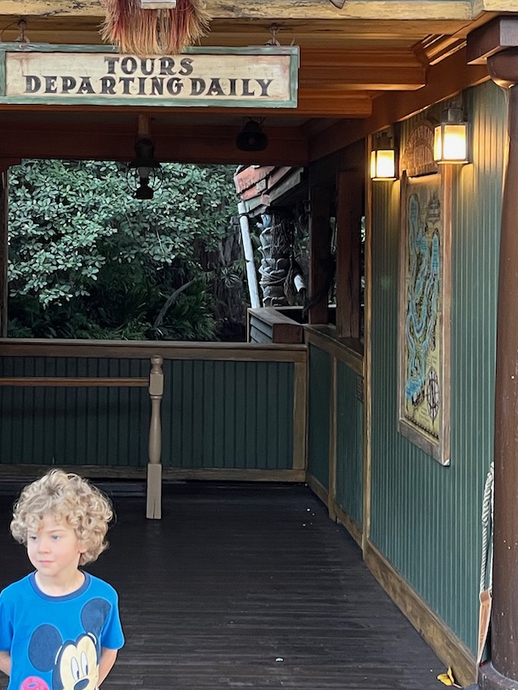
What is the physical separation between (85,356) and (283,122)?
258 centimetres

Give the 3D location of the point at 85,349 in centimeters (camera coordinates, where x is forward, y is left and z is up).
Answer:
(969, 145, -3)

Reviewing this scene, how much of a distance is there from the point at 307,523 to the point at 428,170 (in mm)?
3434

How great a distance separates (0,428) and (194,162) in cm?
290

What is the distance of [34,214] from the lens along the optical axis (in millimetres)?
14667

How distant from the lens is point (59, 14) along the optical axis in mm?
4427

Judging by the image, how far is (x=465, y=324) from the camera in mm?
5358

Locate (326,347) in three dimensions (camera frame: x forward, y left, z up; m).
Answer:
(9.01, -0.51, 0.00)

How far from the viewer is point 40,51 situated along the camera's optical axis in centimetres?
419

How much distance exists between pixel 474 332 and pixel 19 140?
5.77 meters

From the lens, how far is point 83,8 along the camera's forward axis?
443cm

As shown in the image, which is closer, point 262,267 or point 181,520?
point 181,520

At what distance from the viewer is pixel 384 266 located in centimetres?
705

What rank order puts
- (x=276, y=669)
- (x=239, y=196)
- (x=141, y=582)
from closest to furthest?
(x=276, y=669)
(x=141, y=582)
(x=239, y=196)

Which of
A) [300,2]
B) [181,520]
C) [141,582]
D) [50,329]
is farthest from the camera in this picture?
[50,329]

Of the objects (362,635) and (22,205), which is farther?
(22,205)

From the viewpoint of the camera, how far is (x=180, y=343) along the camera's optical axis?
9811 mm

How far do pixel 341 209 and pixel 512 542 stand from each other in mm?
4508

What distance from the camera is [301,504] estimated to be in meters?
9.16

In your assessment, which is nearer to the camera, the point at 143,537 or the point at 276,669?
the point at 276,669

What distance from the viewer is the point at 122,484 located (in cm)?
956

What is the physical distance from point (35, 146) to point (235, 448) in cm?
310

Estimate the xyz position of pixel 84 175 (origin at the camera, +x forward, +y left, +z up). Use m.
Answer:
(15.36, 2.34, 2.27)
